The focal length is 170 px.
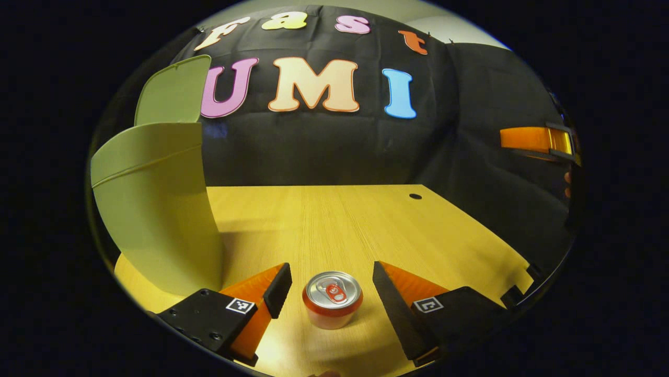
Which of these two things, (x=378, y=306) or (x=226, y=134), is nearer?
(x=378, y=306)

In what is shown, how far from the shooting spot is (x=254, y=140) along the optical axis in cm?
58.1

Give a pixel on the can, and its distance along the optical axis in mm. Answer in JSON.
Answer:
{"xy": [332, 299], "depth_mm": 126}

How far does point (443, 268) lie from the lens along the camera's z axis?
25.7cm

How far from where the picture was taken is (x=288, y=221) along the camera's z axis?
0.419 metres

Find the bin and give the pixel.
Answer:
(156,220)

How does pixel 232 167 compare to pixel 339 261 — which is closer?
pixel 339 261

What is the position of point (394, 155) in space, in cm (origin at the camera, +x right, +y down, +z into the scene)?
(27.4, -18.4, 70.5)

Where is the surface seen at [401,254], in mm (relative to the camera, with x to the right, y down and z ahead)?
(143, 150, 312)

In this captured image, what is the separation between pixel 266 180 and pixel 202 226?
49.9 cm

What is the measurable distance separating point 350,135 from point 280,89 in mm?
355

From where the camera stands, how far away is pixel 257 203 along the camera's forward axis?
496mm

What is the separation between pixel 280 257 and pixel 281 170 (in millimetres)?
461

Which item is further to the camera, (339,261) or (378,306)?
(339,261)

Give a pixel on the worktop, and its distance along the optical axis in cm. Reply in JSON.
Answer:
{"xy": [366, 220], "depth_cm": 44.3}

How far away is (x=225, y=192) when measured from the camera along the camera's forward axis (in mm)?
558

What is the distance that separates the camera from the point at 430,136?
65.8cm

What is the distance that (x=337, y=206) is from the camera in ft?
1.703

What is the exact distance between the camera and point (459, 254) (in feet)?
0.945

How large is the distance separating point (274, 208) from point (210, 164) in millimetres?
431
